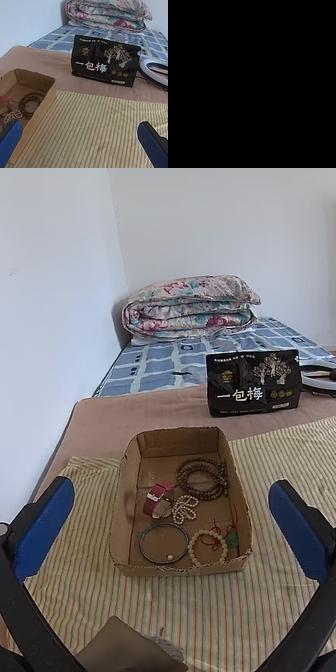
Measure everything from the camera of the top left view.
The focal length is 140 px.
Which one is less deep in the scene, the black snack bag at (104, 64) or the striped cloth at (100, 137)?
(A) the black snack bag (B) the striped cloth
(B)
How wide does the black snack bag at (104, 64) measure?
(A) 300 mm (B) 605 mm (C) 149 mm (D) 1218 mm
(C)
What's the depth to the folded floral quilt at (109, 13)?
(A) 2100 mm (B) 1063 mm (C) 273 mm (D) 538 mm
(B)
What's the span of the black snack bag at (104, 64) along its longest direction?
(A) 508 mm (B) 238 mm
(B)
